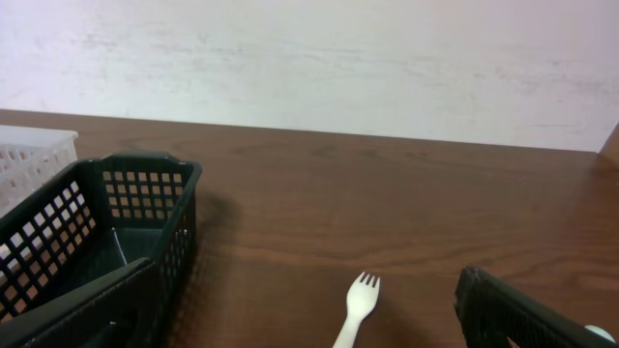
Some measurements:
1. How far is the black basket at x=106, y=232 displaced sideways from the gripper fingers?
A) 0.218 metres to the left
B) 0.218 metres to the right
A)
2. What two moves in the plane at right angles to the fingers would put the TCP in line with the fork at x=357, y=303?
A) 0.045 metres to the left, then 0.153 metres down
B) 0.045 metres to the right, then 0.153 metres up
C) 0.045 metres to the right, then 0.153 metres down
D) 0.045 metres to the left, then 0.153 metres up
C)
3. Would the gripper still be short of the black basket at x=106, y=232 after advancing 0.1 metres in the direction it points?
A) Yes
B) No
A)
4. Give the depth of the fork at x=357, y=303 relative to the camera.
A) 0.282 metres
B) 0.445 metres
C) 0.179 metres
A)
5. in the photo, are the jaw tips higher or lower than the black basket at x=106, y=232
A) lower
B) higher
A)
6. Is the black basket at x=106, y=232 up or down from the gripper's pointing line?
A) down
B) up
A)
